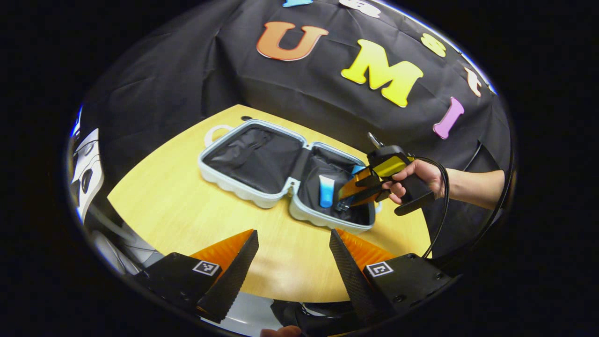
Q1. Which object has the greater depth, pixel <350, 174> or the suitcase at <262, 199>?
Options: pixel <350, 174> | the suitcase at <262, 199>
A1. pixel <350, 174>

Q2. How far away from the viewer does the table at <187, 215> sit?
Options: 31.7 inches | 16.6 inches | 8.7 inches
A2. 8.7 inches

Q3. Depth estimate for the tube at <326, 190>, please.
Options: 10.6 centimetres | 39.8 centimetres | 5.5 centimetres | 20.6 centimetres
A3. 39.8 centimetres

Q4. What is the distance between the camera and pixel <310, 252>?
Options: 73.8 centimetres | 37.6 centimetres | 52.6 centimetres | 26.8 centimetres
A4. 26.8 centimetres

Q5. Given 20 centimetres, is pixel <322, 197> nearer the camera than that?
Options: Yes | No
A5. No

